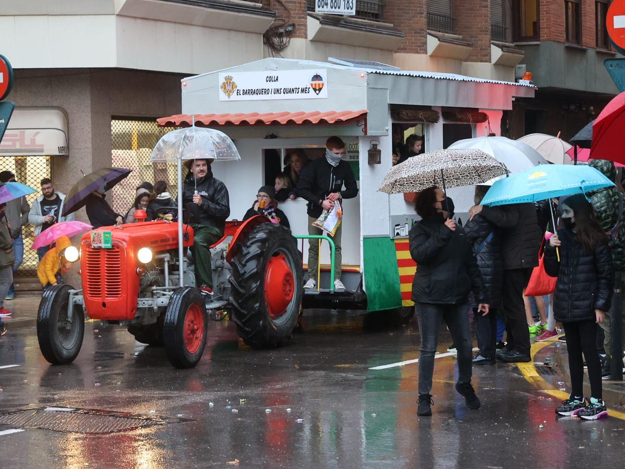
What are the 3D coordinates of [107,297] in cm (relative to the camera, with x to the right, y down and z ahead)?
(-189, 58, 1188)

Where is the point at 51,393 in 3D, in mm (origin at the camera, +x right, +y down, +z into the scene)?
(-2128, 1298, 10498)

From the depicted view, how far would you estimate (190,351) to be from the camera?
11.8m

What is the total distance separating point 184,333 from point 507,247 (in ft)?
10.3

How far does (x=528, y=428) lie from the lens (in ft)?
28.6

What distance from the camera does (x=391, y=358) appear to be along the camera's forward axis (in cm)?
1232

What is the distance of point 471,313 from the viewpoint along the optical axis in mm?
15900

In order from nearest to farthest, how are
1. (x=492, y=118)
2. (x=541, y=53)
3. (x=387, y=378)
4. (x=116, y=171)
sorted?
(x=387, y=378)
(x=116, y=171)
(x=492, y=118)
(x=541, y=53)

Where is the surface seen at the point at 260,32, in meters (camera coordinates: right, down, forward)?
(-0.98, -3.84, 24.10)

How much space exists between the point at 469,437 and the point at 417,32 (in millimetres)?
21123

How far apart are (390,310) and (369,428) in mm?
6934

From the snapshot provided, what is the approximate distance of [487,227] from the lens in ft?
38.9

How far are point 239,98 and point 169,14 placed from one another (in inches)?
310

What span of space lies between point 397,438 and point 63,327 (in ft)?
16.1

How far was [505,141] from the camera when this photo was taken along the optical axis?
43.6 ft

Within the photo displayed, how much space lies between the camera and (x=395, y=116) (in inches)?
559

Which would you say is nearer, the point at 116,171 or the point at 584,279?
the point at 584,279

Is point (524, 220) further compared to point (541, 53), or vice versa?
point (541, 53)

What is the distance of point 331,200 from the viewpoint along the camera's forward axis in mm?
13912

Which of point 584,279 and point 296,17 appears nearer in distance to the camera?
point 584,279

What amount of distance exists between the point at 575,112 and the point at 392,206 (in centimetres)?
2424

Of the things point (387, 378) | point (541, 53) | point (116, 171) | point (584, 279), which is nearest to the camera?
point (584, 279)

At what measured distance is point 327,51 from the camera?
998 inches
